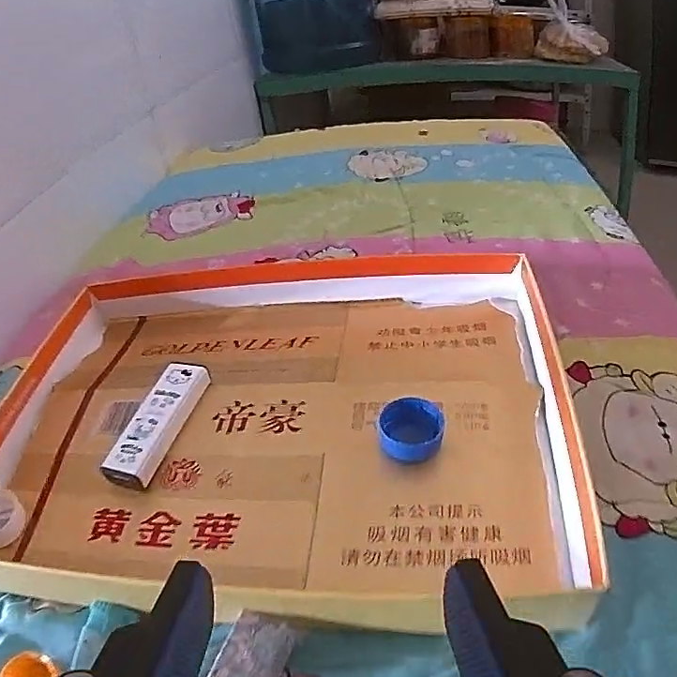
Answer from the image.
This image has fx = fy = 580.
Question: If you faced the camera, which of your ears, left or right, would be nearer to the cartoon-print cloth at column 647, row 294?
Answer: left

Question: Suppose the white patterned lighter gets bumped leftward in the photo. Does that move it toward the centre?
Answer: no

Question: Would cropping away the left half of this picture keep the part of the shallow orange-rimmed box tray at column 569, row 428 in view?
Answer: yes

